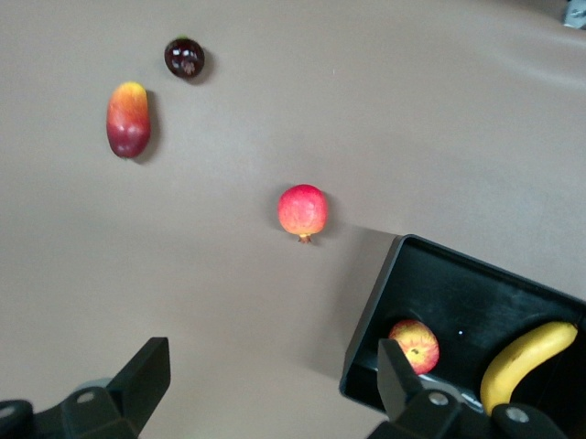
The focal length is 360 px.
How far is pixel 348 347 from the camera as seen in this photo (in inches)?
22.73

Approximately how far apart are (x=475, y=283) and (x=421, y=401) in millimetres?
506

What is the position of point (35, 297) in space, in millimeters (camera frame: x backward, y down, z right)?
(-646, 137, -479)

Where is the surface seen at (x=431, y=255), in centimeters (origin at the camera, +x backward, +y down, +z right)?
(-55.3, 5.0, 21.2)

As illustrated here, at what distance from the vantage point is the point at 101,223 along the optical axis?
0.62 meters

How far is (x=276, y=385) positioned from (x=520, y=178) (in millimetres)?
510

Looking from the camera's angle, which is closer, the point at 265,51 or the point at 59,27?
the point at 265,51

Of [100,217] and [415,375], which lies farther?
[100,217]

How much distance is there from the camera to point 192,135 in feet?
1.94

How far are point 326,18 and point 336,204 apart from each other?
292 millimetres

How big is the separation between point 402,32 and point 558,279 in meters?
0.45

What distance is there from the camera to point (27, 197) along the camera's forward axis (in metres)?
0.64

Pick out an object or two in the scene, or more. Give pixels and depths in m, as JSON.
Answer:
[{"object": "apple", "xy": [415, 344], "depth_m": 0.498}]

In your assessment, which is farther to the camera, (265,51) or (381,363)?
(265,51)

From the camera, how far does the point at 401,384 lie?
11.6cm

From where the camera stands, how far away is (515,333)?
545 mm

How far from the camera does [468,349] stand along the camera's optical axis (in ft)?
1.82

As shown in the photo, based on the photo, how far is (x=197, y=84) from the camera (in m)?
0.59
